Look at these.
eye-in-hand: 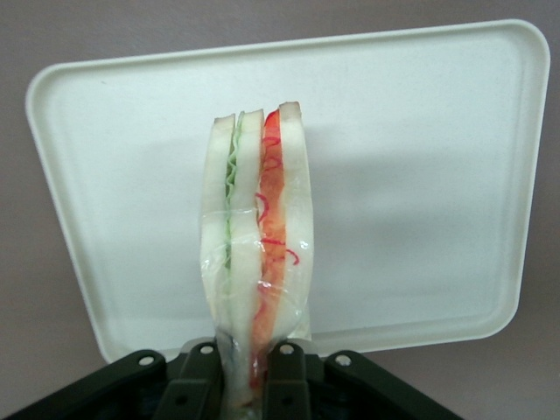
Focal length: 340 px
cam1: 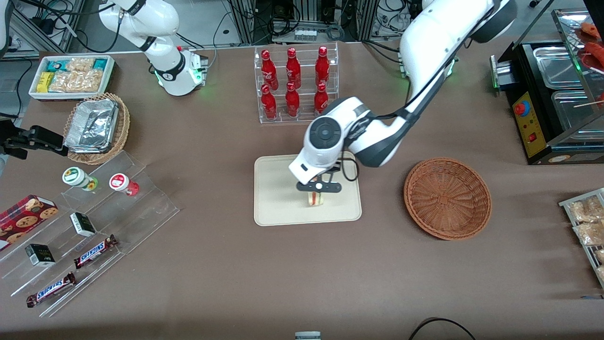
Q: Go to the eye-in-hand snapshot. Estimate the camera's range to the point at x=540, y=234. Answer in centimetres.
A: Around 29.7 cm.
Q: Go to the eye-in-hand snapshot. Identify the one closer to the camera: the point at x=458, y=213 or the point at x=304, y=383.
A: The point at x=304, y=383.
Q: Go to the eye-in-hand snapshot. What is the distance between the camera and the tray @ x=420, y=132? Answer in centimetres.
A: Around 26.6 cm.
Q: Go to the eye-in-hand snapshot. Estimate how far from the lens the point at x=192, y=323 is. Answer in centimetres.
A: Around 30.9 cm.
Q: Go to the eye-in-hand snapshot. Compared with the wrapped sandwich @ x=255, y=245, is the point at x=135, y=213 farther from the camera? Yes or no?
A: Yes.
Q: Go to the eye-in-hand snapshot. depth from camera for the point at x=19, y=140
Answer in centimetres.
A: Around 25.8 cm.
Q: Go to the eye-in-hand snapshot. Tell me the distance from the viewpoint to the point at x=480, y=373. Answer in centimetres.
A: Around 33.9 cm.
